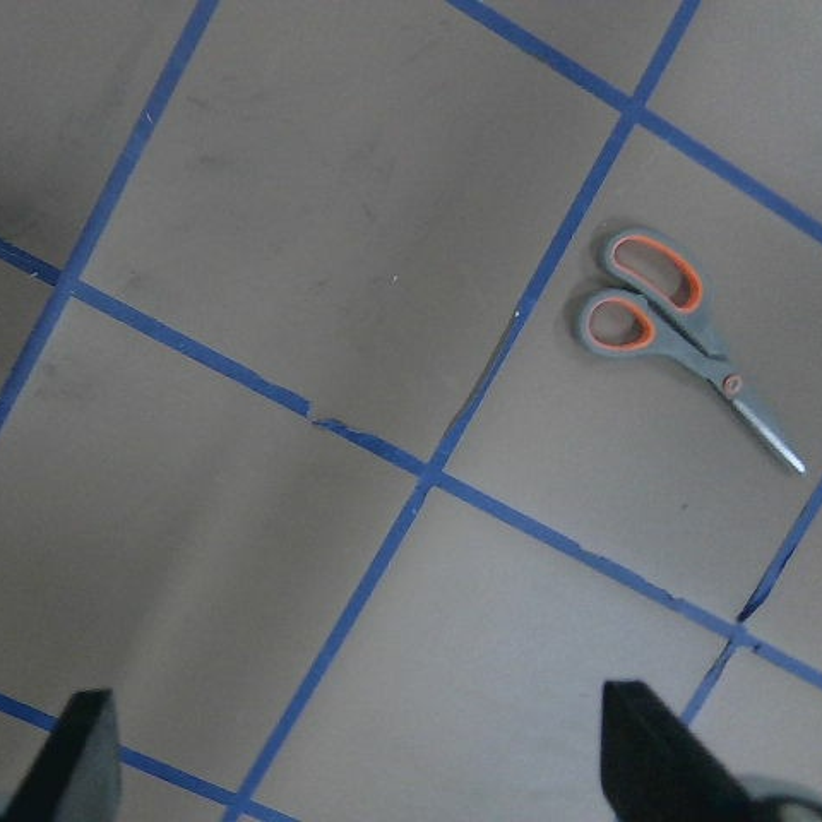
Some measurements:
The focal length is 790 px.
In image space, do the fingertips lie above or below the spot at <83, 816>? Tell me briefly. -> In the image, the fingertips are above the spot at <83, 816>.
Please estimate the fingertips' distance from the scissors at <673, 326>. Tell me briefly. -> Roughly 399 mm.
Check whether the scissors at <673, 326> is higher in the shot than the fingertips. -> Yes.
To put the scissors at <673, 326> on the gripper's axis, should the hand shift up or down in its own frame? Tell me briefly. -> Move up.
